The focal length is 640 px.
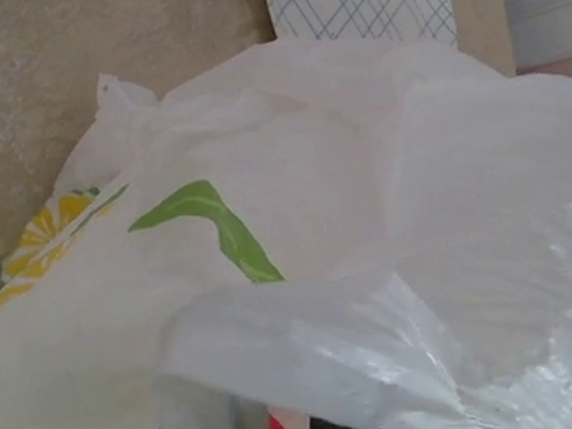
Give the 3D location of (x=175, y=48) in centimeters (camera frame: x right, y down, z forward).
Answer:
(-6.9, -10.3, 39.1)

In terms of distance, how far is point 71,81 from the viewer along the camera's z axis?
0.339m

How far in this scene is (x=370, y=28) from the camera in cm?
53.0

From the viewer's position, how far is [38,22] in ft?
1.077

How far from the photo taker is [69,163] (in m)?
0.326

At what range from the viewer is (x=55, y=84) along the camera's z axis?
1.090 feet

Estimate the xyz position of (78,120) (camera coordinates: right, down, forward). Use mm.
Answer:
(-112, -51, 340)

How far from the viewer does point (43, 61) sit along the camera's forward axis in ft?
1.078

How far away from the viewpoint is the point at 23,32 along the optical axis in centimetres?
32.2

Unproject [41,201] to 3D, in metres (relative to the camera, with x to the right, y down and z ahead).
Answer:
(-0.124, -0.007, 0.321)

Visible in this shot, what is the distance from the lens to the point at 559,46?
2.482ft

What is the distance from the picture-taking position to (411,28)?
1.883 feet
